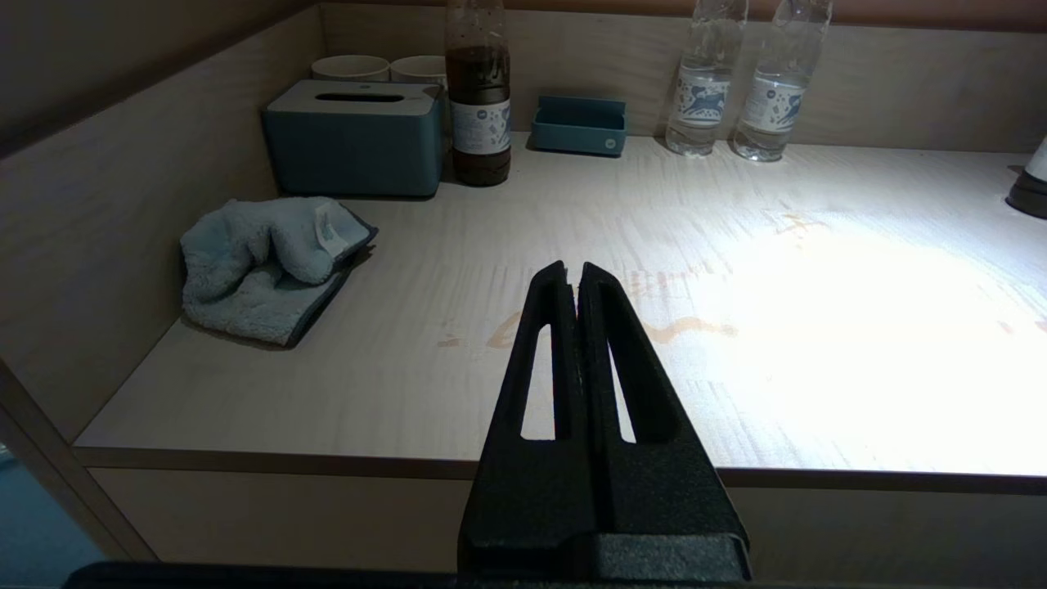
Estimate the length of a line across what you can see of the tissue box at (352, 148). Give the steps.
True size ≈ 12.0 cm
Edges: (351, 196), (354, 81)
Apparent size = sqrt((354 - 351)^2 + (196 - 81)^2) = 115 px
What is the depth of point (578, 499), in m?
0.07
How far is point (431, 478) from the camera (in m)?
0.31
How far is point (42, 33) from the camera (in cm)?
28.7
